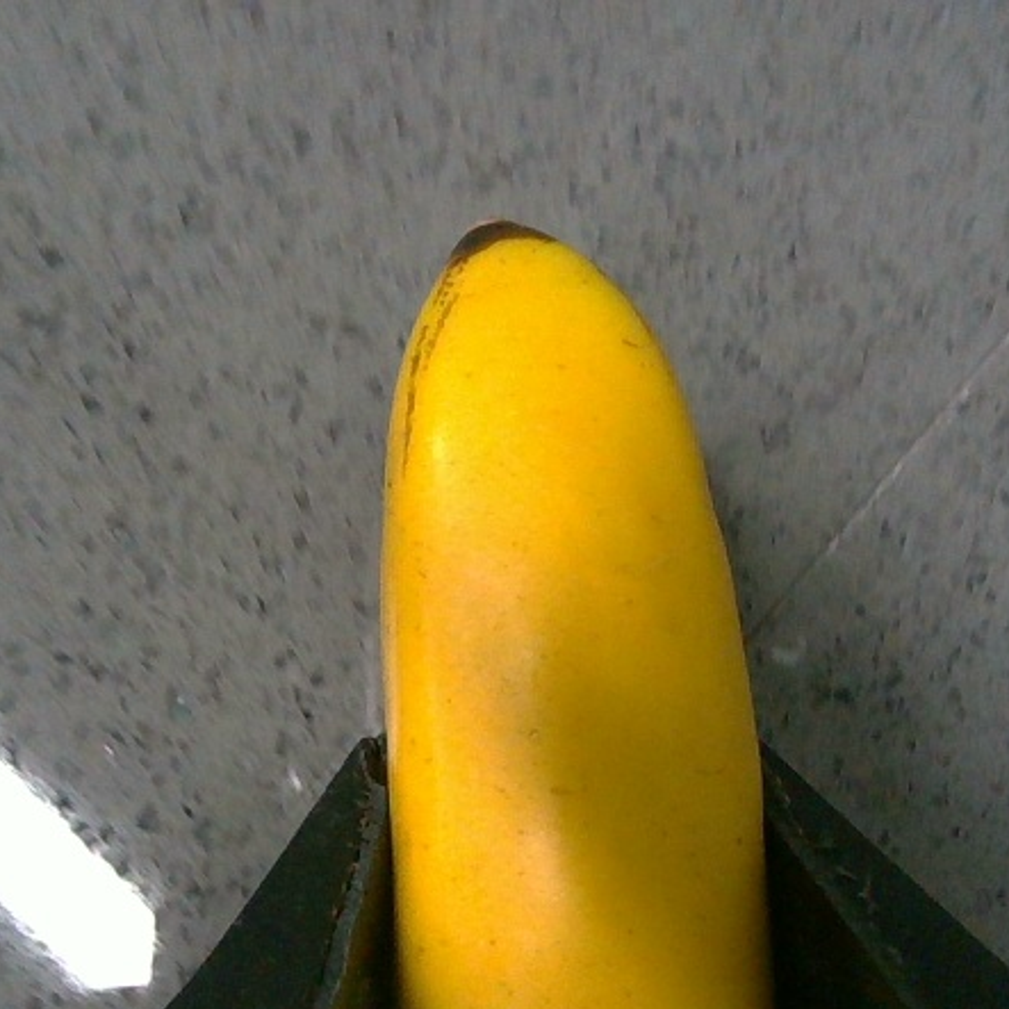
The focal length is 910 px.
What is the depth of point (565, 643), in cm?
7.6
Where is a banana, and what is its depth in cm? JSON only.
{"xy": [584, 950], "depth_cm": 7.0}
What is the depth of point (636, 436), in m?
0.08
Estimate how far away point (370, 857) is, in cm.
7.8
